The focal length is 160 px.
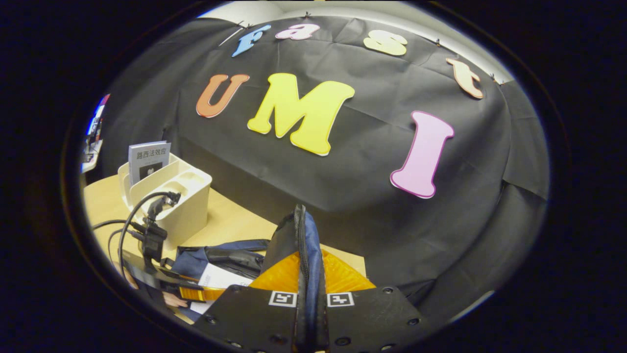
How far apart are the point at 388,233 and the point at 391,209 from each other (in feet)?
0.359

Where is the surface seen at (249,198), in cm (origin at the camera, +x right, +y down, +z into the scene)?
(-25.0, 3.2, 62.5)

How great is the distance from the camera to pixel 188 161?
701 millimetres

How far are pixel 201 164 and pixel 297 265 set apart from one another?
2.666ft

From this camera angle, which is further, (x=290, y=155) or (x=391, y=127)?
(x=290, y=155)

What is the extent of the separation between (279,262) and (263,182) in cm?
49.2

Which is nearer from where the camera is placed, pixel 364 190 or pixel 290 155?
pixel 364 190

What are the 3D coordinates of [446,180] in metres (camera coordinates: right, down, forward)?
(0.437, -0.038, 0.383)

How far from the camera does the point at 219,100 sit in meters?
0.582

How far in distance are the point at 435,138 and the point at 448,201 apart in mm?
243

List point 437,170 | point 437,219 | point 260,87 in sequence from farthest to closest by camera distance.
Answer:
1. point 260,87
2. point 437,219
3. point 437,170

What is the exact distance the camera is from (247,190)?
0.612m

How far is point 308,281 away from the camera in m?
0.086

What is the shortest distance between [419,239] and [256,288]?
608 mm

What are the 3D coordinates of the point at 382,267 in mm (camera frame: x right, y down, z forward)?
(300, 358, 550)

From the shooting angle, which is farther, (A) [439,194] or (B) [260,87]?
(B) [260,87]

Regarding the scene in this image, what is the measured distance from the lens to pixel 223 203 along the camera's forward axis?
62.8 centimetres

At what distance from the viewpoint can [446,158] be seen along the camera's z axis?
0.360 m

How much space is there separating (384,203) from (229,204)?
0.616 meters

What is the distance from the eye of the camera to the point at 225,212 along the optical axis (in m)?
0.580

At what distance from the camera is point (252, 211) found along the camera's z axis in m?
0.652

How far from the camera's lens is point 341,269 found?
3.92 inches

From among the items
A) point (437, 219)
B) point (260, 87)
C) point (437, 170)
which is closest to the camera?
point (437, 170)
